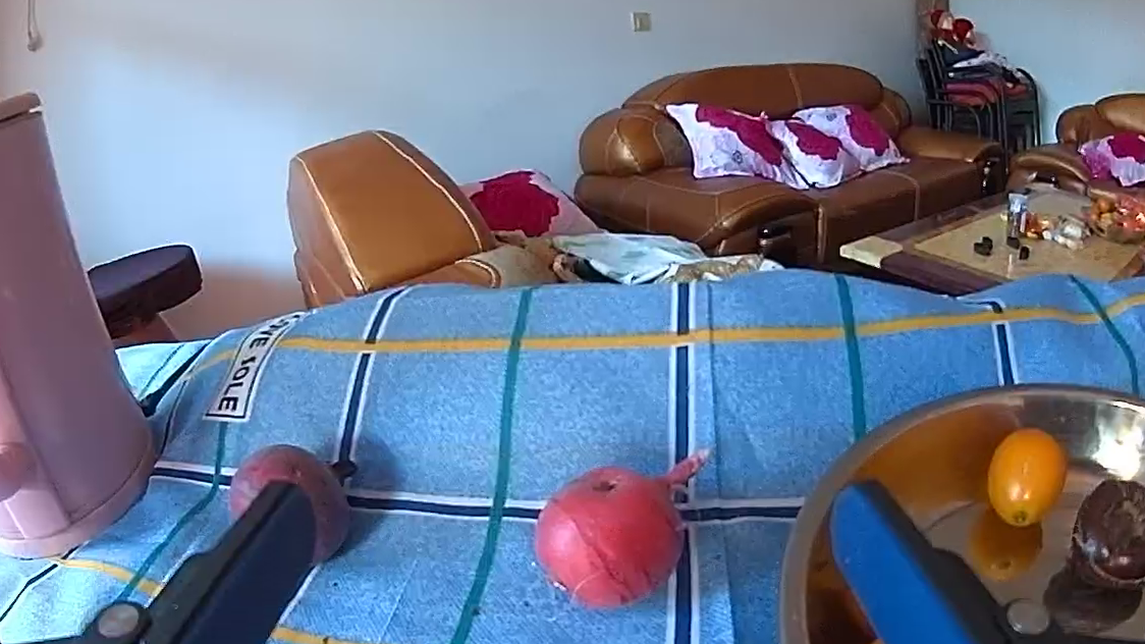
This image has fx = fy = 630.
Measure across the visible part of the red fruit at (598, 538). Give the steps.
Real size ≈ 4.8 cm
Edges: (536, 547), (681, 527)
Size in the image = √((681 - 536)² + (547 - 527)²) = 146 px
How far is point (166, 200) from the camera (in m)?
1.925
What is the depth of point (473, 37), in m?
2.314
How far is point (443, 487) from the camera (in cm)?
26.8
